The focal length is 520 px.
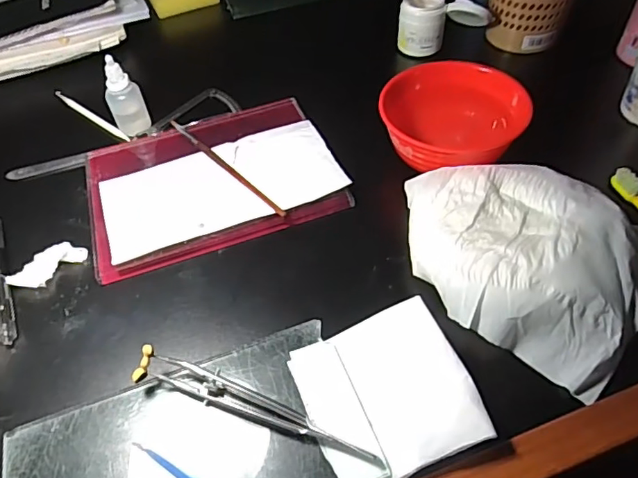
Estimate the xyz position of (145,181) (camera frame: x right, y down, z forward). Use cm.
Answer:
(-14.4, -4.8, 42.4)

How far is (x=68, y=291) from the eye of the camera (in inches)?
14.63

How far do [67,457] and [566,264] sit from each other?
12.26 inches

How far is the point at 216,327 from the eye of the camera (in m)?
0.347

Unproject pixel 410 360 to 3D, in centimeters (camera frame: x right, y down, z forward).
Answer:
(5.4, 7.2, 31.5)

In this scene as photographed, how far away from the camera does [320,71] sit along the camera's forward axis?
24.75 inches

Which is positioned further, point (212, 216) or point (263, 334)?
point (212, 216)

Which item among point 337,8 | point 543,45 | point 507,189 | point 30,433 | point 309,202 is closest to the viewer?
point 30,433

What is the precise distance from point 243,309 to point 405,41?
0.336m

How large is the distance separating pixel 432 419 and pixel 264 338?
11.2 cm

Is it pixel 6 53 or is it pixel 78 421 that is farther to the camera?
pixel 6 53

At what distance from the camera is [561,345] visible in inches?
12.52

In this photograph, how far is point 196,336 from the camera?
0.342 meters

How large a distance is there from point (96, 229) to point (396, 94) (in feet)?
0.858

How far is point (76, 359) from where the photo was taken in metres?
0.336

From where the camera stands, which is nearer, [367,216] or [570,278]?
[570,278]

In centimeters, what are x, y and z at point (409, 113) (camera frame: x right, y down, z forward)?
(7.4, -10.3, 42.6)

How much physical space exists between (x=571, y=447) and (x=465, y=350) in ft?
0.252

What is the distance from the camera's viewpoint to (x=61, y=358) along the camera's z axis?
336 millimetres

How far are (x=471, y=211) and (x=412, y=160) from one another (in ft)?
0.231

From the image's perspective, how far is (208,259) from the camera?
0.382 m

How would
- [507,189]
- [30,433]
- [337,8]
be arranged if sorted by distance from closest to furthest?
[30,433], [507,189], [337,8]

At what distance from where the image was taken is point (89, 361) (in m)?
0.334
